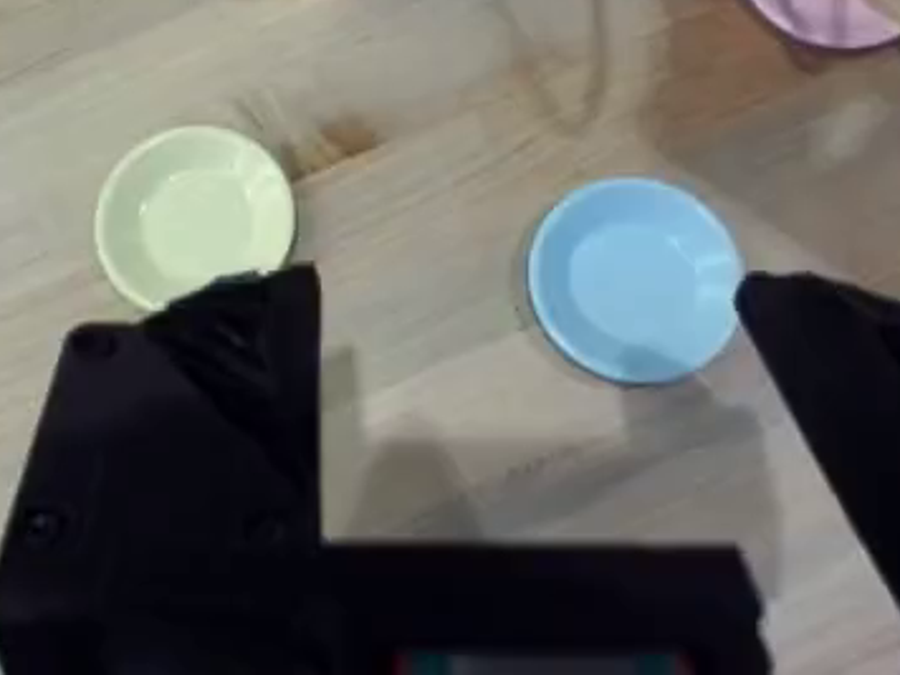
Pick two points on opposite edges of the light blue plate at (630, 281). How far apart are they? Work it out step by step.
Real span ~ 8.0 cm
Edge pixels: (619, 383), (645, 177)
Apparent span = sqrt((645 - 619)**2 + (383 - 177)**2) = 208 px
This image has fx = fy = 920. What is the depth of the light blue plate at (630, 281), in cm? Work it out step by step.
Distance = focal length * real span / apparent span = 920 * 8.0 / 208 = 35.4 cm
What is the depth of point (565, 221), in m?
0.355
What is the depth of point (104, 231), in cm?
36.4
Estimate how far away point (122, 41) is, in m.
0.400
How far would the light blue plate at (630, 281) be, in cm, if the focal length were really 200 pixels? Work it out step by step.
Distance = focal length * real span / apparent span = 200 * 8.0 / 208 = 7.7 cm
